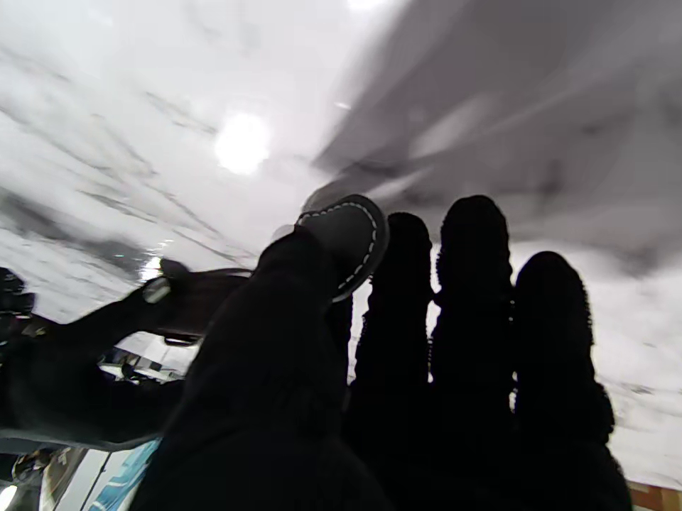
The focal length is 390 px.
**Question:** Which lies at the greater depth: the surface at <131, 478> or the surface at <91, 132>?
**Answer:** surface at <131, 478>

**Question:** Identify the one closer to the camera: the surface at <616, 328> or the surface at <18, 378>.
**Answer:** surface at <616, 328>

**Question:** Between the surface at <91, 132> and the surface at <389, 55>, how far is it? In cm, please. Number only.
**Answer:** 12.4

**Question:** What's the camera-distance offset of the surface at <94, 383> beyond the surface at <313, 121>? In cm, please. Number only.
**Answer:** 14.0

